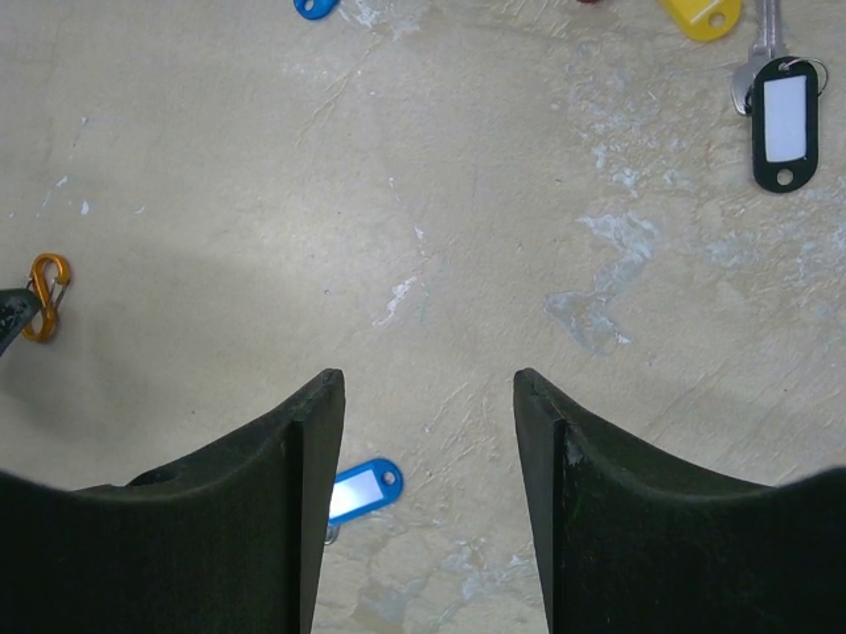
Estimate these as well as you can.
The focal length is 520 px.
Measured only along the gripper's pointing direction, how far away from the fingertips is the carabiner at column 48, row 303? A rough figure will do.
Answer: 11 cm
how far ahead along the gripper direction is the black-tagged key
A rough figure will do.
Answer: 11 cm
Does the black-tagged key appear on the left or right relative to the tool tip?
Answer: Right
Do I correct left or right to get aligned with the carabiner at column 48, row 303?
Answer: Left
